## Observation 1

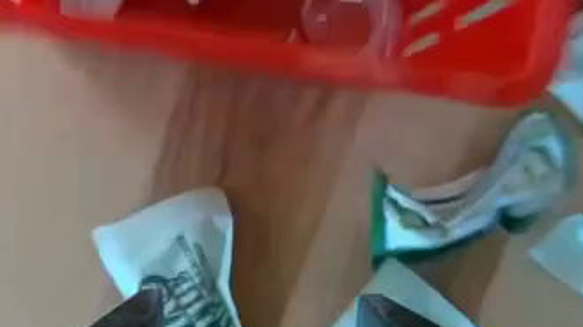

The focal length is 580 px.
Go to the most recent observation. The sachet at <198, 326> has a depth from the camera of 13 centimeters.
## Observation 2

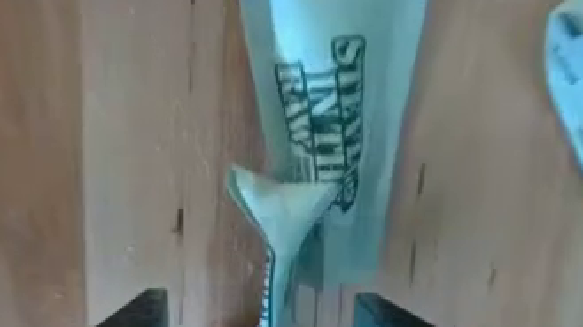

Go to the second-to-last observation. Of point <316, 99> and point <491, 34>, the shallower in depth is point <491, 34>.
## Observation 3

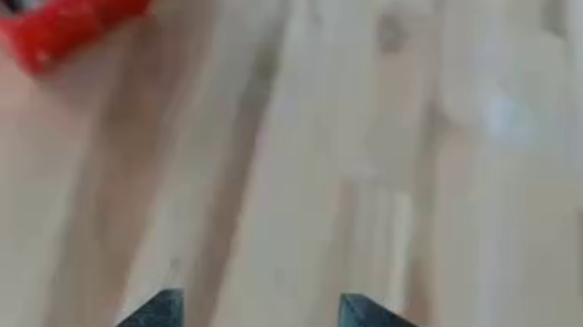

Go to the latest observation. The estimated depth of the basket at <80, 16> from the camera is 30 centimeters.
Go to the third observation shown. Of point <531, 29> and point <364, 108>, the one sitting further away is point <531, 29>.
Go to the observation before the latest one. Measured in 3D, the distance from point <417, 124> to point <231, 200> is 4 centimeters.
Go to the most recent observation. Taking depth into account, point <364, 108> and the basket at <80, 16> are 17 centimeters apart.
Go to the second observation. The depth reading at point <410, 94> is 12 centimeters.
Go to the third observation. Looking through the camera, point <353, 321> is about 10 centimeters away.
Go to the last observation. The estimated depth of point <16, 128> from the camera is 29 centimeters.
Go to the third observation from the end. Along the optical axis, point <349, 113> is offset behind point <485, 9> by 4 centimeters.
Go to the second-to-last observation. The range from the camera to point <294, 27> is 10 centimeters.
